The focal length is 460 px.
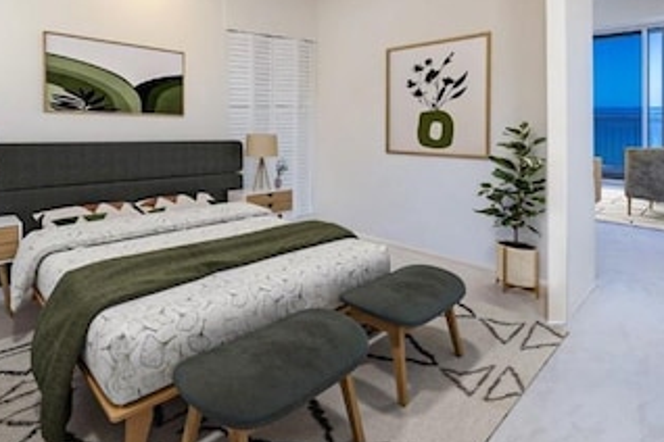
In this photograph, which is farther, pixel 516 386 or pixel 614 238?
pixel 614 238

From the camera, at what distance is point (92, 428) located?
1.97 m

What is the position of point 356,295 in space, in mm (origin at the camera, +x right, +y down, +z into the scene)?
(66, 321, 2390)

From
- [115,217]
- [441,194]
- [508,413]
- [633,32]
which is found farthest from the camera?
[633,32]

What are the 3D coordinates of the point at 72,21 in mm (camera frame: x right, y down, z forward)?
(-2028, -1537, 2993)

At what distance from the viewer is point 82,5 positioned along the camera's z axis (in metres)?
3.03

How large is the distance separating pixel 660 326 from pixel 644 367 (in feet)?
2.06

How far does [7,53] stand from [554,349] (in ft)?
12.9

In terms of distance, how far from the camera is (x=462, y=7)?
158 inches

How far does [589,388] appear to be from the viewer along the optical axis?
2652 mm

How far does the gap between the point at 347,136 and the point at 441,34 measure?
4.63ft

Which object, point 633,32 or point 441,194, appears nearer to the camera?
point 441,194

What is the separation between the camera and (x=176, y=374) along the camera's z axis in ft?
5.21

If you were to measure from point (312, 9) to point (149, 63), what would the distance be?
7.17 feet

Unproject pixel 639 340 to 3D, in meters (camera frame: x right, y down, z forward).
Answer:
(1.63, 0.59, 3.18)

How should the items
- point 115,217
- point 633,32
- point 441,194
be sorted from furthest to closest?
point 633,32, point 441,194, point 115,217

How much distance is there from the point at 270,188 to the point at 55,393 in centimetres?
324

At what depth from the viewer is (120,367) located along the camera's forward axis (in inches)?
64.5

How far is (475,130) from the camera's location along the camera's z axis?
4.15 metres

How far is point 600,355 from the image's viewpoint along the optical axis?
118 inches

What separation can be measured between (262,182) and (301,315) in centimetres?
277

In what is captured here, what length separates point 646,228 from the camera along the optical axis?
5969 mm
